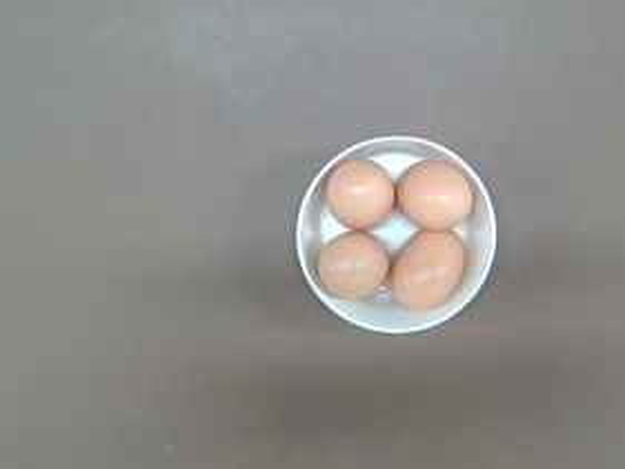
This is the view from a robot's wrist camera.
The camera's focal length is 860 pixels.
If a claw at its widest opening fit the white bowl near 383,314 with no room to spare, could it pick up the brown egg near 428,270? Yes
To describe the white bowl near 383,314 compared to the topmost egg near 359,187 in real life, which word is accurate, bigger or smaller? Bigger
